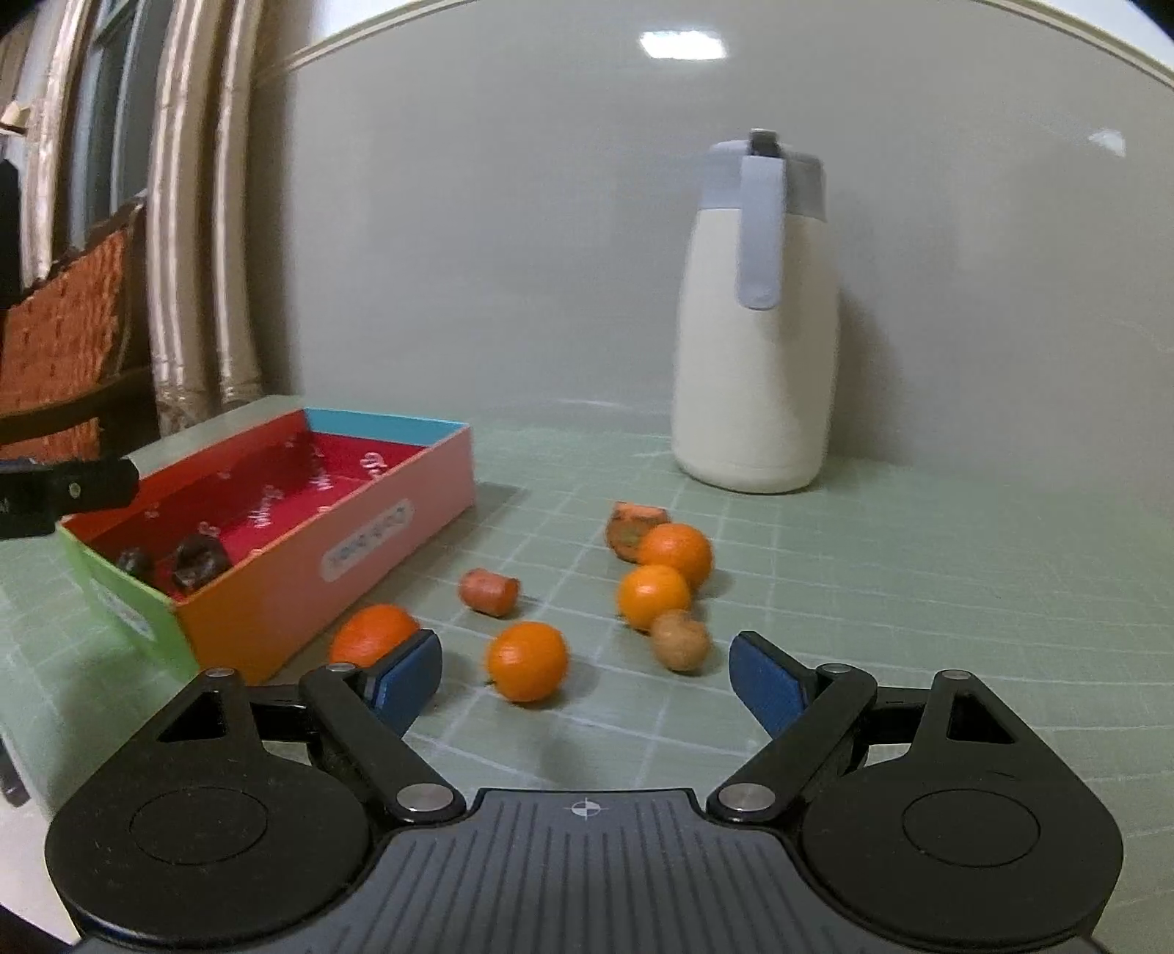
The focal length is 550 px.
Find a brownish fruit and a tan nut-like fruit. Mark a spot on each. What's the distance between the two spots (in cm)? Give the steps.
Brownish fruit: at (630, 526), depth ≈ 30.0 cm
Tan nut-like fruit: at (679, 642), depth ≈ 21.7 cm
Offset in the image plane ≈ 4.7 cm
Depth offset = 30.0 - 21.7 = 8.3 cm
Straight-line distance = sqrt(offset in the image plane^2 + depth offset^2) = sqrt(4.7^2 + 8.3^2) = 9.5 cm
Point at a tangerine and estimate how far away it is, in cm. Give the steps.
Position in the image: (529, 661)
Edge pixels: (484, 663), (569, 663)
Size in pixels = 569 - 484 = 85 px
True size ≈ 3.3 cm
Depth = focal length * true size / size in pixels = 550 * 3.3 / 85 = 21.4 cm
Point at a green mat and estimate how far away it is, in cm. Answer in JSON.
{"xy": [918, 588], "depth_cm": 27.9}
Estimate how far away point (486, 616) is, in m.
0.27
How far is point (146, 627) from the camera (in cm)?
18.4
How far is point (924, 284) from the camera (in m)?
0.41
